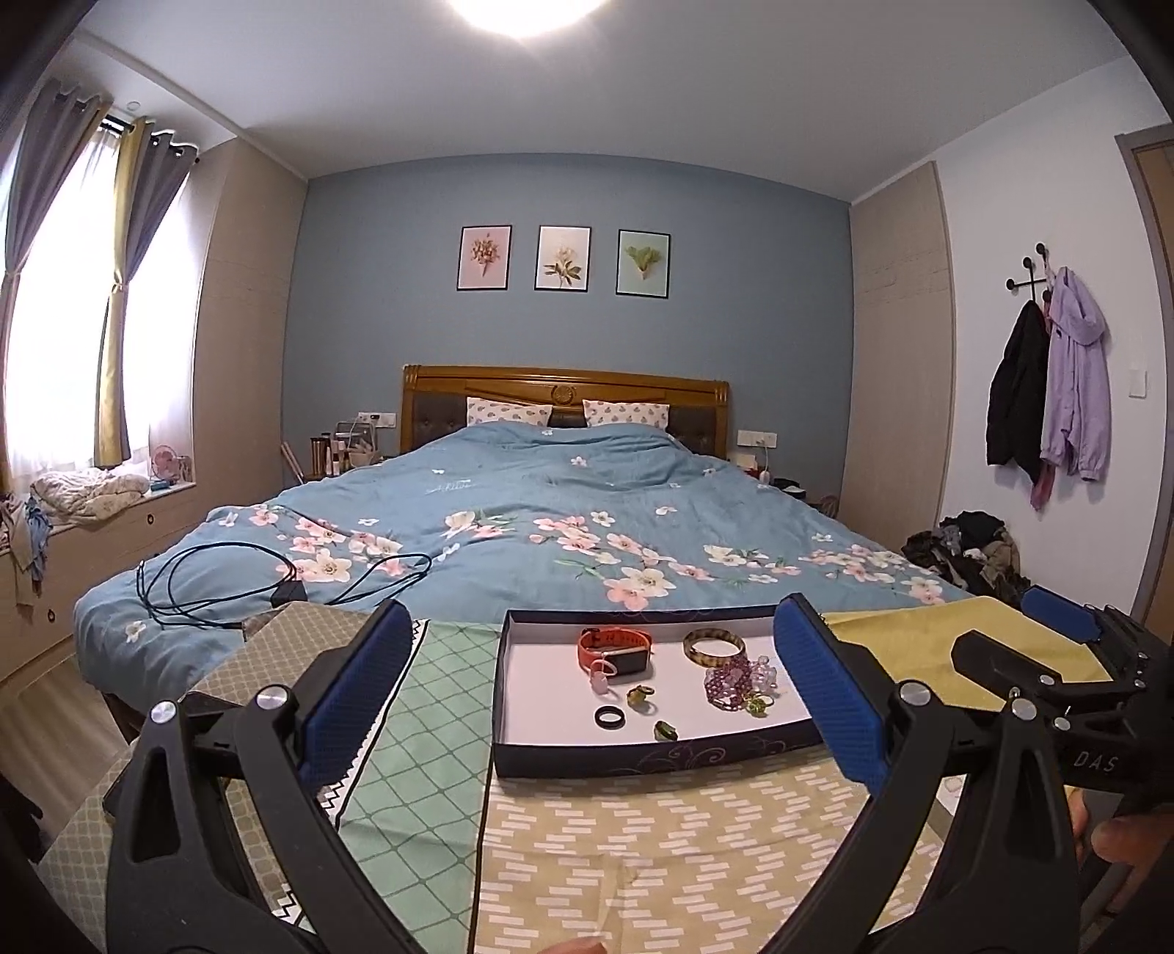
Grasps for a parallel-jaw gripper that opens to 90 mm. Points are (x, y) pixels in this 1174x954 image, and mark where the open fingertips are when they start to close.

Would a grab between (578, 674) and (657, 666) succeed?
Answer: Yes

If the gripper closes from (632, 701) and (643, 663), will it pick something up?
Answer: No

